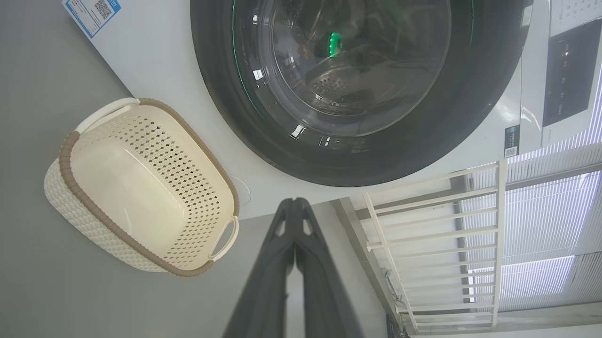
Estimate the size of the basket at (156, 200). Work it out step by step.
Actual size ≈ 28.7 cm
Opposite edges: (80, 124), (215, 260)
Apparent size = √((215 − 80)² + (260 − 124)²) = 192 px
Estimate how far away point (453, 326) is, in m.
2.215
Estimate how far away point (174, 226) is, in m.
0.498
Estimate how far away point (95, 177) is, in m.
0.388
